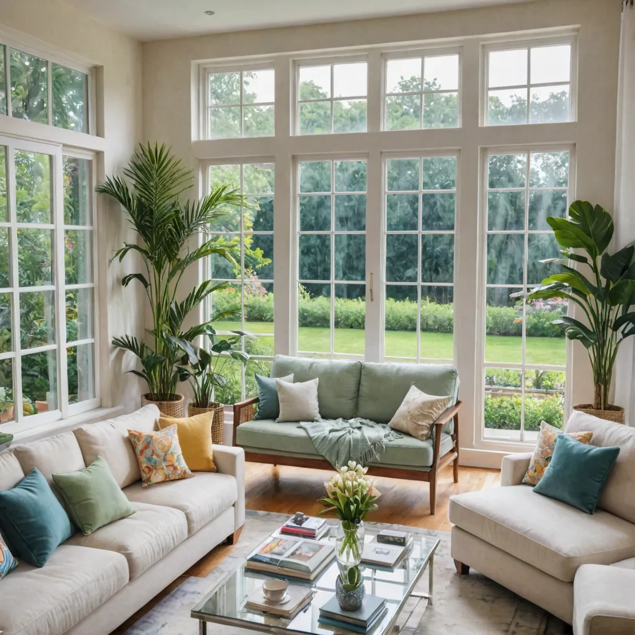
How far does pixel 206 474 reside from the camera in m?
3.97

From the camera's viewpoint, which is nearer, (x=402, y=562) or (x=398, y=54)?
(x=402, y=562)

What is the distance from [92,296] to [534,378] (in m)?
3.57

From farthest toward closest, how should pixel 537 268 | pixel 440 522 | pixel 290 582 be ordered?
1. pixel 537 268
2. pixel 440 522
3. pixel 290 582

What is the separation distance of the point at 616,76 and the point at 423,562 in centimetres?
371

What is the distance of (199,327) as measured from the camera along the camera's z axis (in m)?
5.76

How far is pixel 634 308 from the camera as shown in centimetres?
494

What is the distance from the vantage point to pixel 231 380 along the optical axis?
6156 millimetres

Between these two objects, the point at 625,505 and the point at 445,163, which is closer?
the point at 625,505

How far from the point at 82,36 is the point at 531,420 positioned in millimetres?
4564

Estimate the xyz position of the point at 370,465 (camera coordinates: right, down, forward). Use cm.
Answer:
(35, 98, 459)

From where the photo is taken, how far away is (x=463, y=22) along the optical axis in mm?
5254

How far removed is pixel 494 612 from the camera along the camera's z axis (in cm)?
327

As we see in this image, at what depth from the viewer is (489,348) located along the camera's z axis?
550cm

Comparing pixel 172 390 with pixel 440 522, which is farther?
pixel 172 390

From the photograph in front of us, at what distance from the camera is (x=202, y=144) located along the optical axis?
605 cm

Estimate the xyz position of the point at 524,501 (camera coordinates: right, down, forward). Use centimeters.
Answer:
(104, 93, 350)

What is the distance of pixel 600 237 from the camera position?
4684mm

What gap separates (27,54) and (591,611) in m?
4.80

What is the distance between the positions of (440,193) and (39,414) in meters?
3.47

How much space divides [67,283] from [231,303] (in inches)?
56.2

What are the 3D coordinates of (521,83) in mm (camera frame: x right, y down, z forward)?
(1555, -1784, 5301)

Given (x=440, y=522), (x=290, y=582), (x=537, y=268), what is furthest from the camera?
(x=537, y=268)
